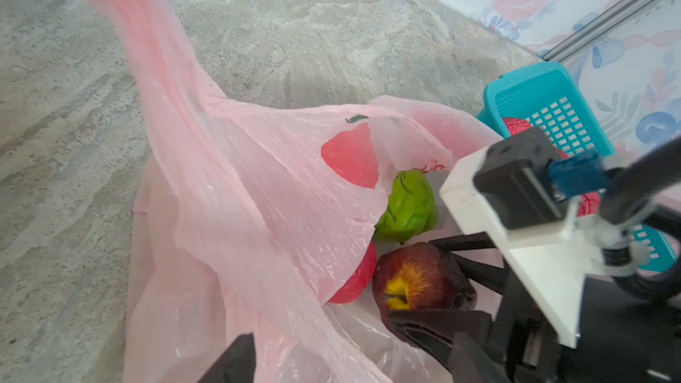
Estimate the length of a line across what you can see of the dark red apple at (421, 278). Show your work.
True size ≈ 6.8 cm
Endpoints: (372, 286), (463, 273)
Size in pixels = √((463 - 372)² + (286 - 273)²) = 92 px
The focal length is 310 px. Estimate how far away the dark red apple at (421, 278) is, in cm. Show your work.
Depth = focal length × true size / size in pixels = 310 × 6.8 / 92 = 22.9 cm
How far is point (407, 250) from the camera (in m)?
0.234
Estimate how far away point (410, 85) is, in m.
0.418
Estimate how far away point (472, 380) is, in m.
0.078
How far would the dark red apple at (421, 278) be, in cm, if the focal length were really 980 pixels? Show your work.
Depth = focal length × true size / size in pixels = 980 × 6.8 / 92 = 72.4 cm
